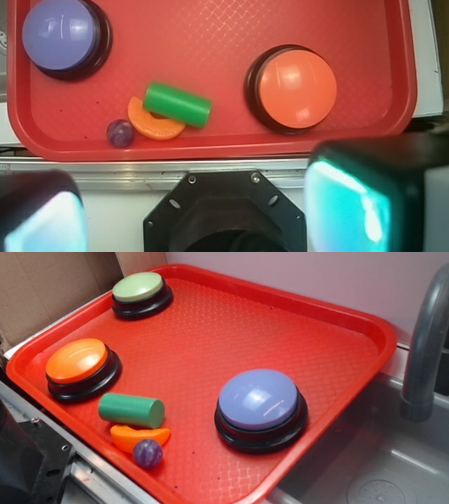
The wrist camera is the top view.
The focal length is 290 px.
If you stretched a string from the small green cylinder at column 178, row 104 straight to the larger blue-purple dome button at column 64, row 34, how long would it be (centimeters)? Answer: 12.9 cm
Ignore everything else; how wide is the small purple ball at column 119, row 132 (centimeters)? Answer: 2.7 cm
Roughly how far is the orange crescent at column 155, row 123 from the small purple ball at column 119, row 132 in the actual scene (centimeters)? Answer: 3.6 cm
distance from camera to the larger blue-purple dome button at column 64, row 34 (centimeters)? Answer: 27.9 cm
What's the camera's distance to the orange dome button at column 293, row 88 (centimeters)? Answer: 27.6 cm
